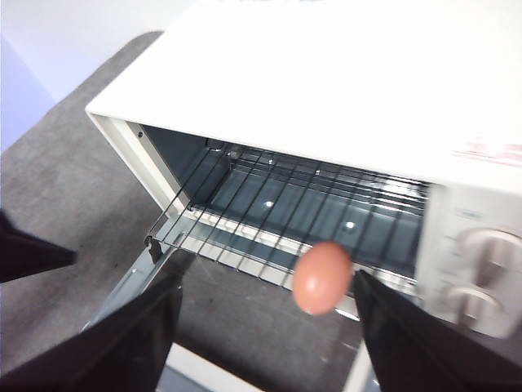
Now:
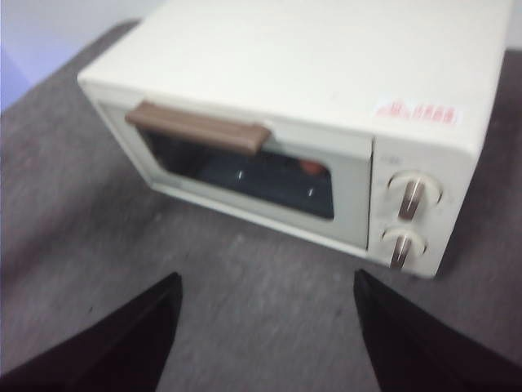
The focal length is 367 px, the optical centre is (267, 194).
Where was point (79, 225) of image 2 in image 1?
[96, 262]
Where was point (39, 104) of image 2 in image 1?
[58, 128]
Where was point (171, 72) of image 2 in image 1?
[189, 103]
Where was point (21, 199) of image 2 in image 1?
[38, 232]
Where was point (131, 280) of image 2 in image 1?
hidden
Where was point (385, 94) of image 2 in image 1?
[454, 128]
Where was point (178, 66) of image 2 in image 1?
[196, 96]
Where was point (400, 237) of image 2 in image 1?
[470, 297]
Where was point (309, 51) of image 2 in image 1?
[350, 73]
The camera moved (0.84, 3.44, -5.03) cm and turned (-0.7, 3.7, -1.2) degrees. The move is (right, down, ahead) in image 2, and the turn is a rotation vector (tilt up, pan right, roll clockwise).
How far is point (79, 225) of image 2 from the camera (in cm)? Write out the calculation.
Same point in image 1: (96, 262)
Lens distortion: small
With the camera's turn undone = (96, 262) rotated by (0.7, -3.7, 1.2) degrees = (65, 256)
Shift in y = 256 - 225 = 31 px
Pixels from centre = 256 - 194 = 62 px
Depth = (focal length * move down - pixels from centre * move ahead) / shift = (367 * 3.44 - 62 * (-5.03)) / 31 = (1262.48 - (-311.86)) / 31 = 1574.34 / 31 = 50.8 cm
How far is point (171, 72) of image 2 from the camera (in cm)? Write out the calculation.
Same point in image 1: (189, 103)
Lens distortion: small
With the camera's turn undone = (189, 103) rotated by (0.7, -3.7, 1.2) degrees = (166, 95)
Shift in y = 95 - 72 = 23 px
Pixels from centre = 95 - 194 = -99 px
Depth = (focal length * move down - pixels from centre * move ahead) / shift = (367 * 3.44 - (-99) * (-5.03)) / 23 = (1262.48 - 497.97) / 23 = 764.51 / 23 = 33.2 cm
